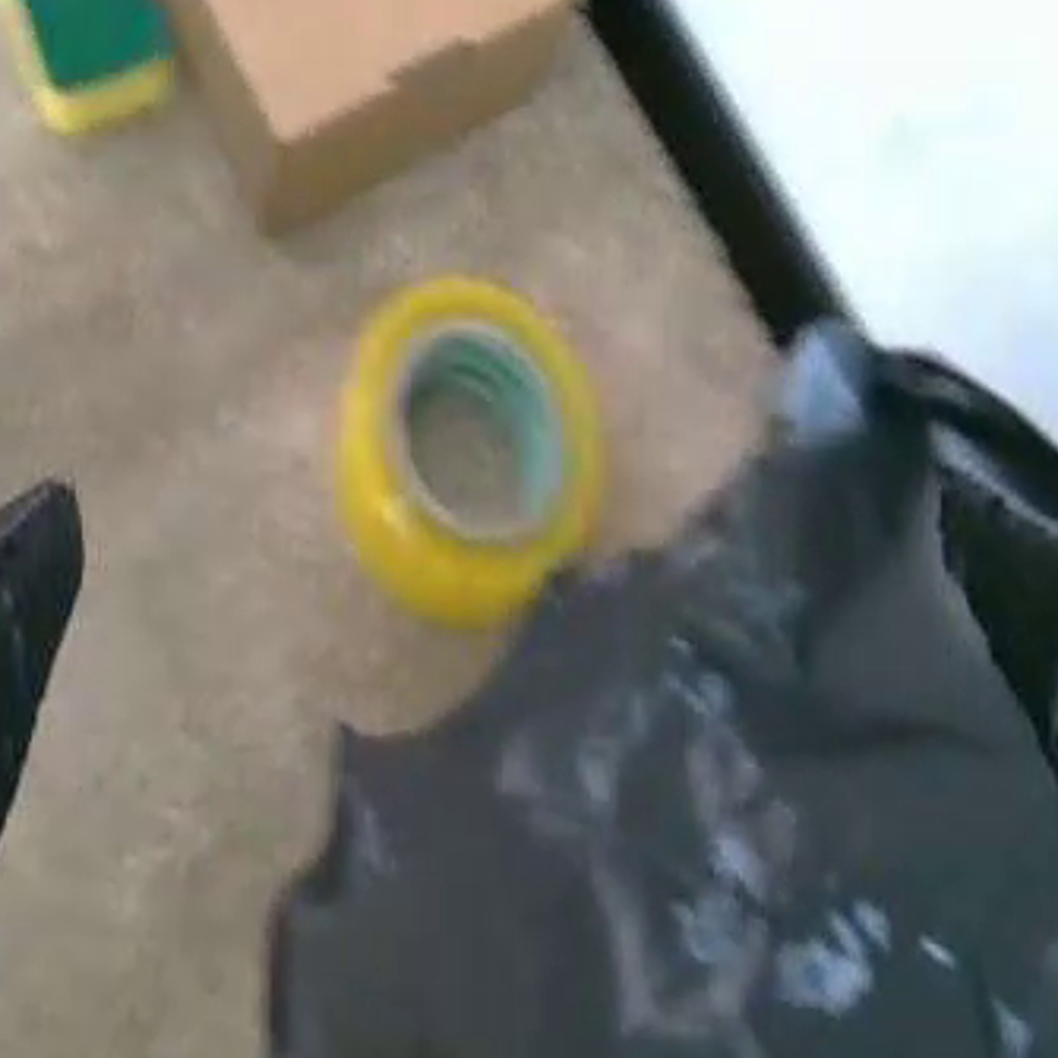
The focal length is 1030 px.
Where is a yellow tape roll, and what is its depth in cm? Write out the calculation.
Location: (462, 576)
Endpoints: (339, 451), (601, 451)
Size in pixels = 601 - 339 = 262 px
Actual size ~ 13.1 cm
Distance from the camera = focal length * actual size / size in pixels = 1030 * 13.1 / 262 = 51.5 cm
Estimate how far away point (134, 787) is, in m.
0.415
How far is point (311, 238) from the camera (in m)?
0.545
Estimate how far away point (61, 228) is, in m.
0.498
